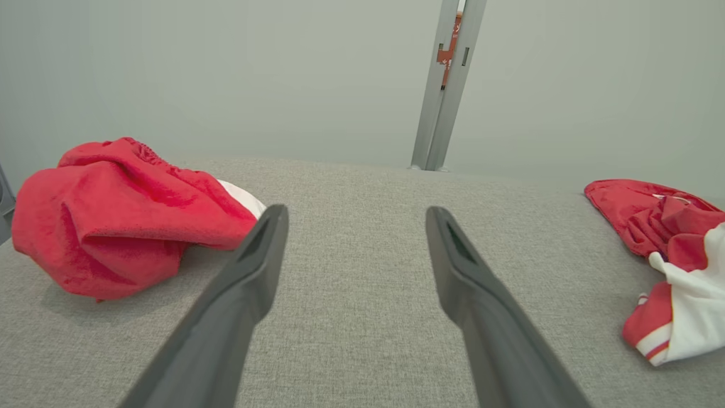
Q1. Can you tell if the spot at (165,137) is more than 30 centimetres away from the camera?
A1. yep

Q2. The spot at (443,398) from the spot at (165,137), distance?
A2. 75.4 centimetres

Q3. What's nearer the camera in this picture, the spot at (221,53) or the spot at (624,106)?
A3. the spot at (221,53)

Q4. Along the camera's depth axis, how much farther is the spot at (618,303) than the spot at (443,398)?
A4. 7.9 centimetres

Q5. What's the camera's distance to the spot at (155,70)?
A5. 65.3 centimetres

